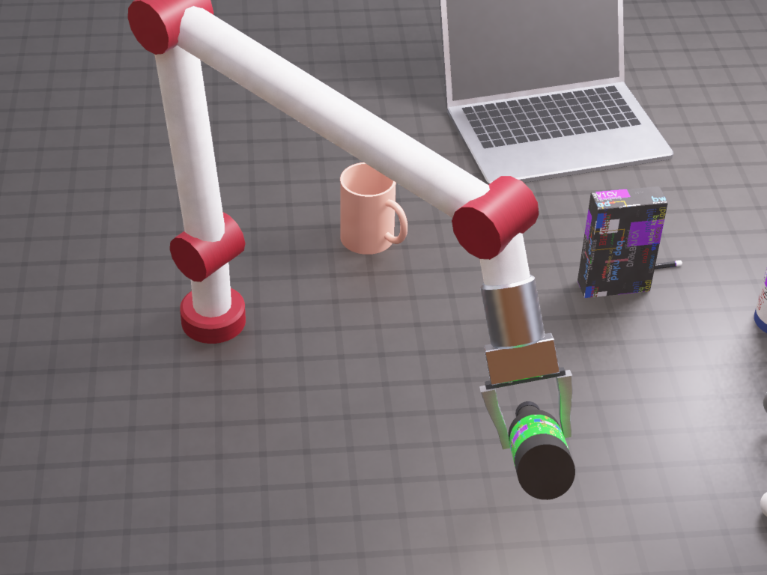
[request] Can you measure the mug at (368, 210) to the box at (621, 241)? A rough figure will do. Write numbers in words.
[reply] One foot
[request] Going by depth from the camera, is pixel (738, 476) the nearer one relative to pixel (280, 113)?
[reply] Yes
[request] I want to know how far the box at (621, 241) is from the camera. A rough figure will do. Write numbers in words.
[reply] Six feet
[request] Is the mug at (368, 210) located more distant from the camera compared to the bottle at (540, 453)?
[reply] Yes
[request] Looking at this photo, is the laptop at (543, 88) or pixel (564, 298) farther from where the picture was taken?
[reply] The laptop at (543, 88)
